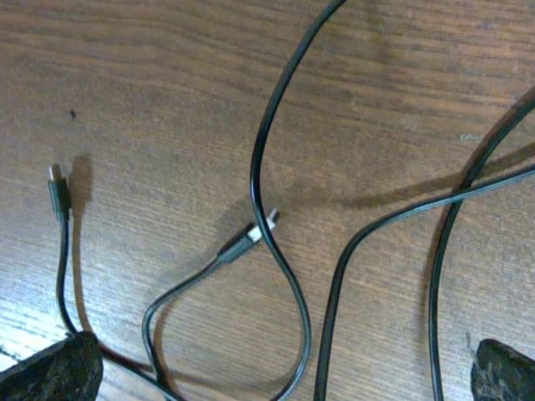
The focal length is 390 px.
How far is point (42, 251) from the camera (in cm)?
20.2
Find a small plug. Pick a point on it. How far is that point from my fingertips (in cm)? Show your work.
Where the fingertips would meet: at (289, 355), depth ≈ 9.5 cm
Small plug: at (56, 184), depth ≈ 18.8 cm
Ahead = object depth - fingertip depth = 18.8 - 9.5 = 9.3 cm
Right of the fingertips ≈ -11.4 cm
Down from the fingertips ≈ -4.9 cm
Straight-line distance = √(ahead² + right² + down²) = √(9.3² + (-11.4)² + (-4.9)²) = 15.5 cm
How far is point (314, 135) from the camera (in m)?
0.165
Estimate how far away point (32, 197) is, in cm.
20.0
